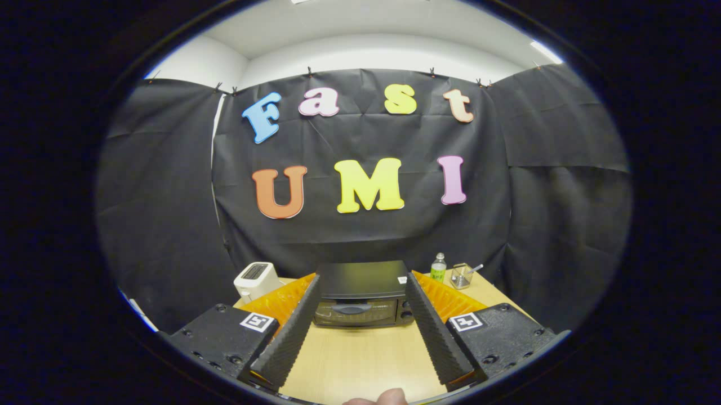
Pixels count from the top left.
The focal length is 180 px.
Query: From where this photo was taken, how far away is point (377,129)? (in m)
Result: Close to 0.94 m.
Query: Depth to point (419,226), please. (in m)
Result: 0.95 m.
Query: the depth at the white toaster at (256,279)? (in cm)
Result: The depth is 54 cm.
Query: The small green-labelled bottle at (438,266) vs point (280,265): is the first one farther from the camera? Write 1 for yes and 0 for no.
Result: 0
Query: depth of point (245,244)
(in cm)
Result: That's 90 cm.
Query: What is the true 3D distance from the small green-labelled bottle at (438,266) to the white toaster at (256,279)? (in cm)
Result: Just about 68 cm.
